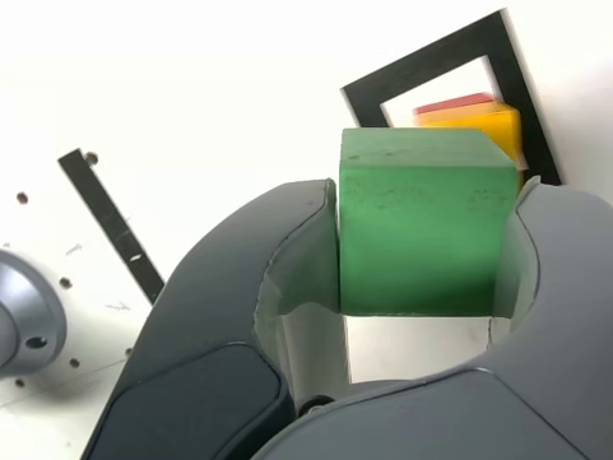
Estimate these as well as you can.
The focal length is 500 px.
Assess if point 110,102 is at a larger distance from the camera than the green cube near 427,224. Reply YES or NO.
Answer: YES
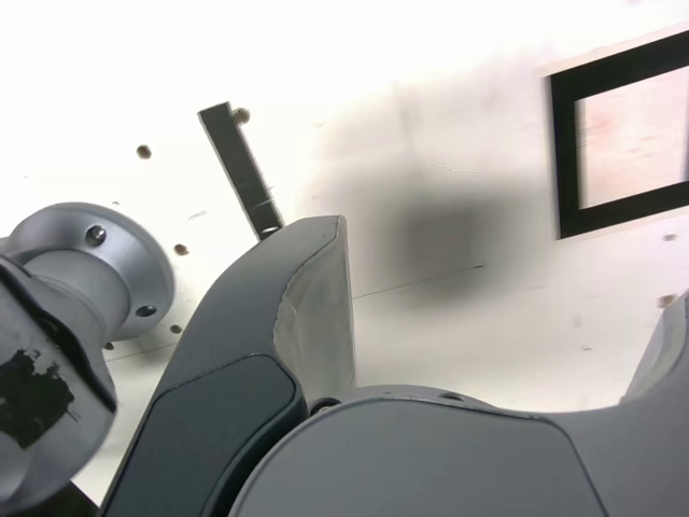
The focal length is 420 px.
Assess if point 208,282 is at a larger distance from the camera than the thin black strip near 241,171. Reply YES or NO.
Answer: YES
